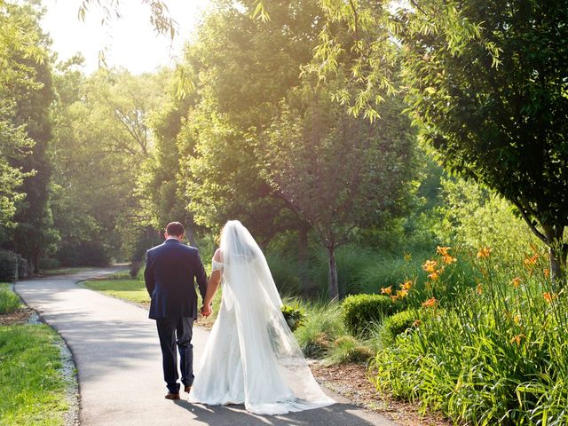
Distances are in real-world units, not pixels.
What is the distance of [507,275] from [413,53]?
3.48 meters

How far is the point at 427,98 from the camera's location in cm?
946

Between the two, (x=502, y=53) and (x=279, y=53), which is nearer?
(x=502, y=53)

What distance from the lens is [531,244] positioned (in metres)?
5.93

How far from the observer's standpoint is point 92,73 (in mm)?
61281

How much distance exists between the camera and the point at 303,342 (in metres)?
11.0

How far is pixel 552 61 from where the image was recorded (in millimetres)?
8727

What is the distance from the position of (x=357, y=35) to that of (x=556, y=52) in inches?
109

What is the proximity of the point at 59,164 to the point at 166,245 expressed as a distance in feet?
171

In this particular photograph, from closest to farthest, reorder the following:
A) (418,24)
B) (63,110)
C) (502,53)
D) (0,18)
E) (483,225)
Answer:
(418,24) → (502,53) → (0,18) → (483,225) → (63,110)

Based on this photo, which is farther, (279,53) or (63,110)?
(63,110)

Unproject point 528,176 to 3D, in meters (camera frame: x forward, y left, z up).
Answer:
(9.16, -3.26, 0.49)

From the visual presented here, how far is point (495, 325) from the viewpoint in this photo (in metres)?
6.66

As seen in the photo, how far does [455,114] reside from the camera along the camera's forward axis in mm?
8977

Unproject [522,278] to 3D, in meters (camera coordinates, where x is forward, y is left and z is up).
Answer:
(6.99, -2.42, -0.66)

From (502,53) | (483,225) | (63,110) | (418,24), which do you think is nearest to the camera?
(418,24)

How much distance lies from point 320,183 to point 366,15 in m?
7.69

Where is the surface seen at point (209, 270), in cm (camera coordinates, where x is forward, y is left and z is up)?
(2264, 244, -188)

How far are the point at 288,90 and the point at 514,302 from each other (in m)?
10.9

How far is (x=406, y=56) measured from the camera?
9836 millimetres

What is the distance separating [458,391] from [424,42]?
5271 mm

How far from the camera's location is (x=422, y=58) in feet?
31.8

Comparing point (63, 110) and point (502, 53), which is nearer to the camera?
point (502, 53)
